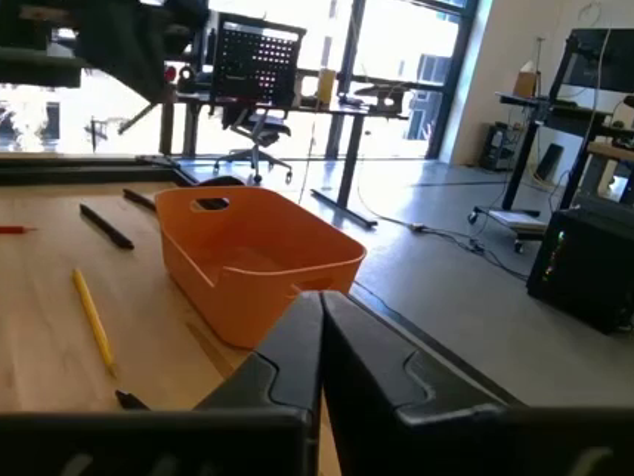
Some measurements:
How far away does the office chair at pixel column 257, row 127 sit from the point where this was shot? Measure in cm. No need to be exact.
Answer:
Estimated at 393 centimeters.
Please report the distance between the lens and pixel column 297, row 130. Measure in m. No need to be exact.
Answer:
About 4.35 meters from the camera.
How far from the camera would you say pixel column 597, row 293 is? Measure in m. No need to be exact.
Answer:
2.59 meters from the camera.
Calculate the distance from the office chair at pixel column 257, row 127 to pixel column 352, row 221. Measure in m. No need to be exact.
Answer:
Close to 1.15 meters.
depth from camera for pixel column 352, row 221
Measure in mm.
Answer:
Approximately 3542 millimeters.
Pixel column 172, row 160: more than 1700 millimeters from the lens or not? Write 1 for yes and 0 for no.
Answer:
0
